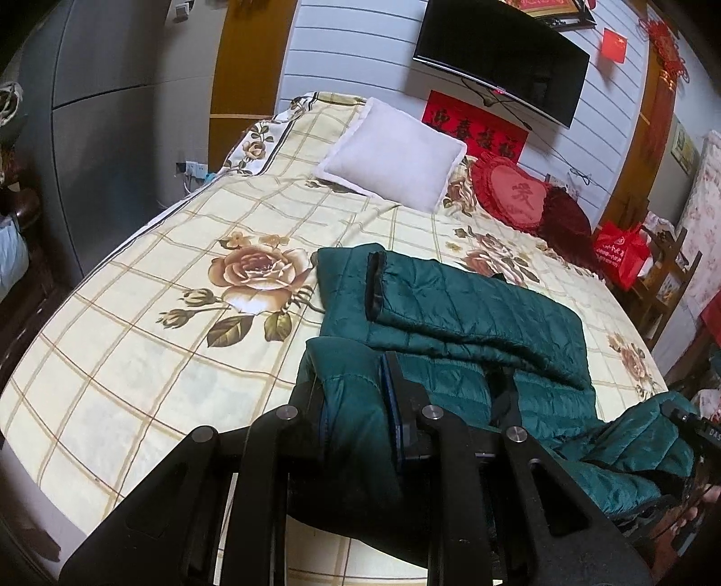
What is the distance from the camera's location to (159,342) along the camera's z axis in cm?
27.6

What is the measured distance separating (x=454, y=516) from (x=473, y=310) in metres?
0.312

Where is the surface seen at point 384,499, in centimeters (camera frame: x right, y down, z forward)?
(0.8, 6.0, 6.6)

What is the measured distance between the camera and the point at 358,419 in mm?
85

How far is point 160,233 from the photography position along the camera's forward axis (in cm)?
42.4

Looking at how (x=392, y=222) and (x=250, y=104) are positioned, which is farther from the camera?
(x=250, y=104)

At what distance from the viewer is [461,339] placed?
30.8cm

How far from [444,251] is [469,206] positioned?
1.787 ft

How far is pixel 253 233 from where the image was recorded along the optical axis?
0.494 metres

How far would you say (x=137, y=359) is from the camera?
0.249 m

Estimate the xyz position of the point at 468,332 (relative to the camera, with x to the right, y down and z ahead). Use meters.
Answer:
(0.130, 0.043, 0.302)

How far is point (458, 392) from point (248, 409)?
22.8 centimetres

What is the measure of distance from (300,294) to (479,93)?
1140mm

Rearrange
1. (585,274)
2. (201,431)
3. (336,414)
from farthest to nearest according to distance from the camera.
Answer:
(585,274) → (336,414) → (201,431)

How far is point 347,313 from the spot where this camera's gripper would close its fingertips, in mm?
196

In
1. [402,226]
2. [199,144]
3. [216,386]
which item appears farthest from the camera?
[199,144]

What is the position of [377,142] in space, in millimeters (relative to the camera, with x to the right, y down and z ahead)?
(65, -467, 758)

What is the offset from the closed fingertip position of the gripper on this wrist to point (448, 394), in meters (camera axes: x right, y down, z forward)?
(0.102, 0.075, 0.154)

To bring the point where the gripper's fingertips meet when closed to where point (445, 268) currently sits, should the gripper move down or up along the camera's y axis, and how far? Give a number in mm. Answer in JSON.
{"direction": "up", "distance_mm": 74}

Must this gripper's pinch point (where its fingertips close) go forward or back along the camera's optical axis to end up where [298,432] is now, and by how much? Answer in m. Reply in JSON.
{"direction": "back", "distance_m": 0.055}

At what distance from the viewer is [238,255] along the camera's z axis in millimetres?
437

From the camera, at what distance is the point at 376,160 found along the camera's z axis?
75.4 cm

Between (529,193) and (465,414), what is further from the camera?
(529,193)

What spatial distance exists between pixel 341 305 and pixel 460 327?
5.60 inches

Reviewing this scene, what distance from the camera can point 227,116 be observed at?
39.91 inches

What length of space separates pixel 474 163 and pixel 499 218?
261 millimetres

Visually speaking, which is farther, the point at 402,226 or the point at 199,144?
the point at 199,144
